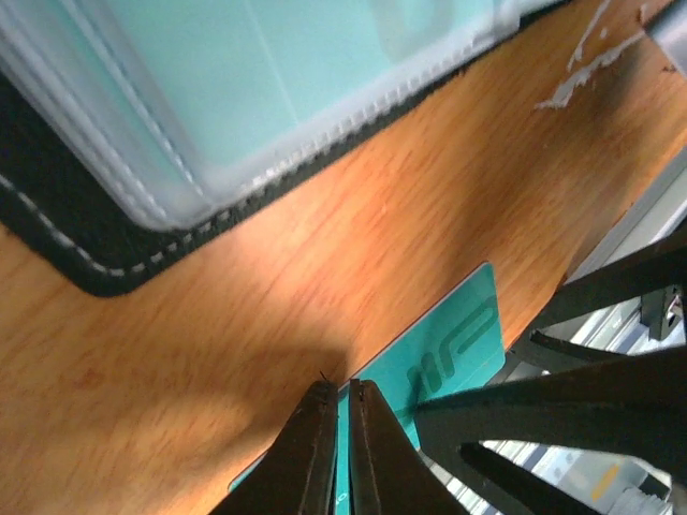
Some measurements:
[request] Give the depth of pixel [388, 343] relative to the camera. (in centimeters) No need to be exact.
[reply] 10
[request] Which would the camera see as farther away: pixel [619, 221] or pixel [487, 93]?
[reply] pixel [619, 221]
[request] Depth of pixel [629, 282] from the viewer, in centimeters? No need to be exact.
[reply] 13
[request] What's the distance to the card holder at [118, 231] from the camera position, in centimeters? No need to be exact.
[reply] 5
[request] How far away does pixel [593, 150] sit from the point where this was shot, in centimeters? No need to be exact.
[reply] 12
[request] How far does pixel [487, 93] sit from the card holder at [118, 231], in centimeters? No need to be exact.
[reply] 7
